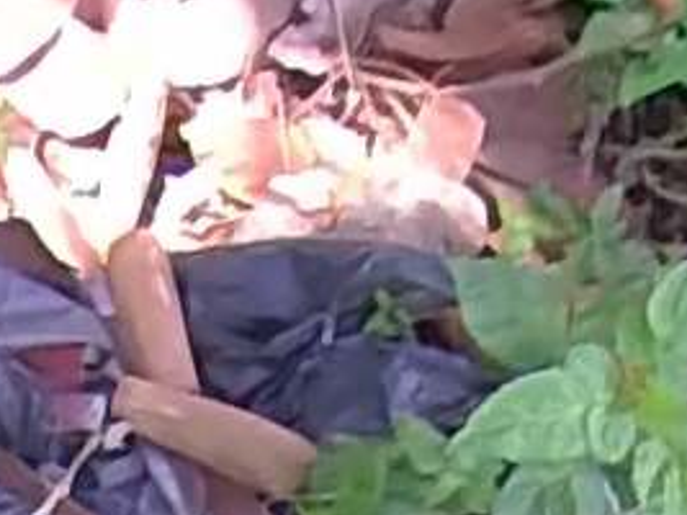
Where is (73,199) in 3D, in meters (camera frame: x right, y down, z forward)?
(-0.127, -0.027, 0.762)

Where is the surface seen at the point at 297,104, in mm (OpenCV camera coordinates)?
(-23, -76, 818)

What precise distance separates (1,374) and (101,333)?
5.0 centimetres

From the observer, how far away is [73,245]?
29.54 inches

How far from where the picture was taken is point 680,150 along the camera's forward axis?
768 mm

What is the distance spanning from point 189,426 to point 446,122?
0.691 feet

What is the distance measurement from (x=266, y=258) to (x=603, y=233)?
14.6 centimetres

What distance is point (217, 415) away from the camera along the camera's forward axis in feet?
2.103

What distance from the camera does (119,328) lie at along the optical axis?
2.222 ft

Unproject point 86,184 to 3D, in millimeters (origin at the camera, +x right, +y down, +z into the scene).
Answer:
(-121, -34, 761)

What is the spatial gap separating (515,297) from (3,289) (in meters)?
0.235

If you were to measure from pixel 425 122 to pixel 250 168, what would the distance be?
0.086 meters

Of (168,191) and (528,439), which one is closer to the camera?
(528,439)

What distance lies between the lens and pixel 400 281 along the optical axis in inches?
26.47

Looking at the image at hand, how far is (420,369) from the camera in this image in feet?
2.148

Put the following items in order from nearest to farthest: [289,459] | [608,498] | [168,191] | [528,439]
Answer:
[528,439] → [608,498] → [289,459] → [168,191]

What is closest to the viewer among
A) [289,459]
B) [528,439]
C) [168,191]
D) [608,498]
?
[528,439]

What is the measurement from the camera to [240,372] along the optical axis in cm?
67.8

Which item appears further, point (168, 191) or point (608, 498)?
point (168, 191)

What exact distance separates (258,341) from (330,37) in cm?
22.0

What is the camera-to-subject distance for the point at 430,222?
737mm

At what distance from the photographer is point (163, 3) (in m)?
0.823
